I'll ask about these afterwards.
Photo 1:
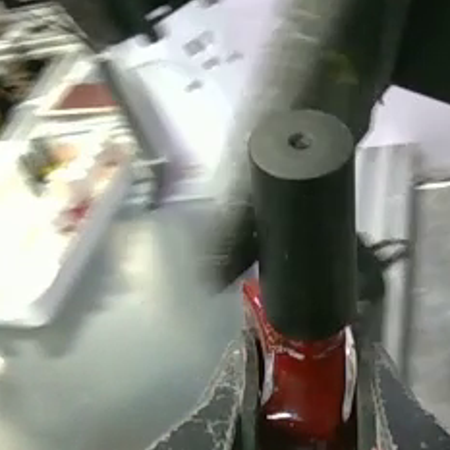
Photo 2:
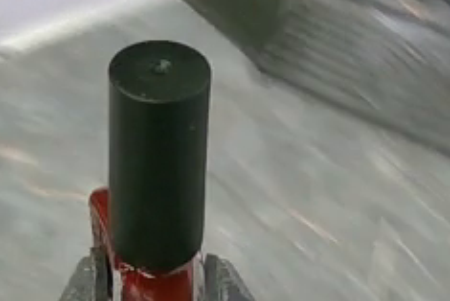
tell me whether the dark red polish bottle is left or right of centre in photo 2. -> left
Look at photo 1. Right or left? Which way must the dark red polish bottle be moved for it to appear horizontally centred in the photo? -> left
